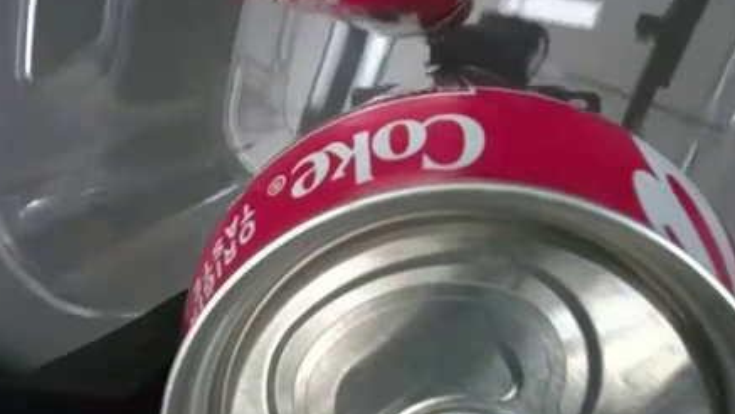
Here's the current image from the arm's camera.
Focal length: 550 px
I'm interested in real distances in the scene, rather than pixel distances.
[request] How long would a straight line from pixel [458, 248] to pixel [153, 53] be? Use a full sentence.
[reply] The 3D distance between pixel [458, 248] and pixel [153, 53] comes to 19.9 cm.
[request] How far off is pixel [86, 27] from pixel [360, 325]? Use a full sentence.
[reply] Pixel [360, 325] and pixel [86, 27] sit about 21.2 cm from each other.
[request] distance from camera to pixel [86, 27]? Use a full sentence.
[reply] Pixel [86, 27] sits 22.6 cm from the camera.
[request] Can you estimate how far pixel [348, 248] is from pixel [476, 31]? Use a full sentence.
[reply] The real-world distance between pixel [476, 31] and pixel [348, 248] is approximately 15.7 cm.
[request] Looking at this photo, what's the depth of pixel [360, 325]? Use a full sentence.
[reply] The z-distance from the camera to pixel [360, 325] is 6.9 cm.
